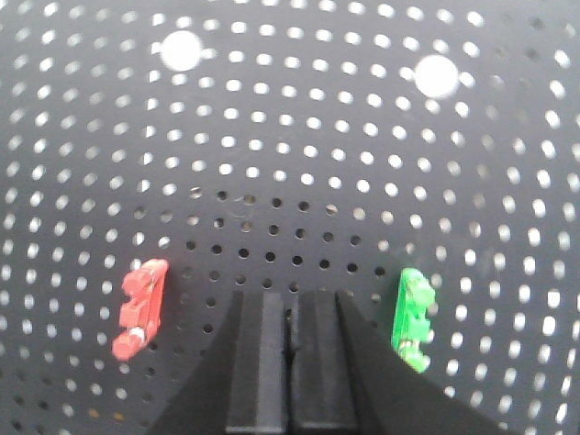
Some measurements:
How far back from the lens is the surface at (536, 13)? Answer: Depth: 9.9 inches.
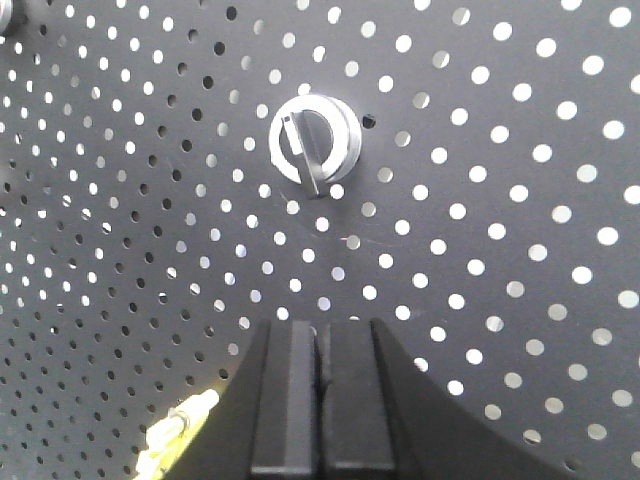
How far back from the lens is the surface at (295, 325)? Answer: Depth: 4.2 inches.
